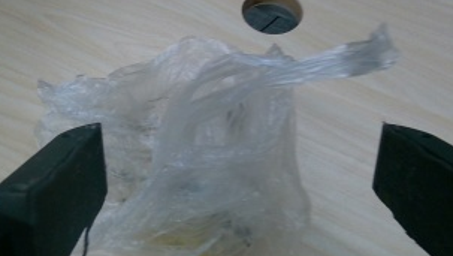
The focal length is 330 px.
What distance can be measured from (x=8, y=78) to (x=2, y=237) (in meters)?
0.221

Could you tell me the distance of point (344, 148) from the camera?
0.216 m

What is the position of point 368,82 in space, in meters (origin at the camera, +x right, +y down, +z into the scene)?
(0.102, -0.032, 0.237)

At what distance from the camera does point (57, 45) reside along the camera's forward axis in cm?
24.8

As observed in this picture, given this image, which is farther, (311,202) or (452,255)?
(311,202)

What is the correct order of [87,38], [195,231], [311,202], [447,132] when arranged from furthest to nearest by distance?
[87,38], [447,132], [311,202], [195,231]

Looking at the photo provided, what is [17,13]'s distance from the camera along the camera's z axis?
0.261m

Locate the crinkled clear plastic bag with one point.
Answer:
(208,162)

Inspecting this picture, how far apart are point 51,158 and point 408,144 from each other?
8.7 cm

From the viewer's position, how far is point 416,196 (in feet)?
0.273

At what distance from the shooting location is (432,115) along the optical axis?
227 millimetres

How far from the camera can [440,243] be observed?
0.077 m

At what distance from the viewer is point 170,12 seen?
26.3 centimetres

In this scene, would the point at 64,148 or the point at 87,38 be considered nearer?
the point at 64,148

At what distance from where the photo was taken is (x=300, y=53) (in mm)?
247

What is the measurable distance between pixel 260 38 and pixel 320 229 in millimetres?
144

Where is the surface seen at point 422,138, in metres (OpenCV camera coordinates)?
(0.050, 0.003, 0.086)

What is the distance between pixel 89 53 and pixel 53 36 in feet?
0.121
